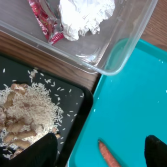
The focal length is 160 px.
the tissue at column 85, row 16 offset from gripper (L/R): Left by 0.026 m.
the tissue at column 85, row 16 distance from viewpoint: 0.244 m.
Fingers up or down in cam image for the tissue at column 85, row 16: Up.
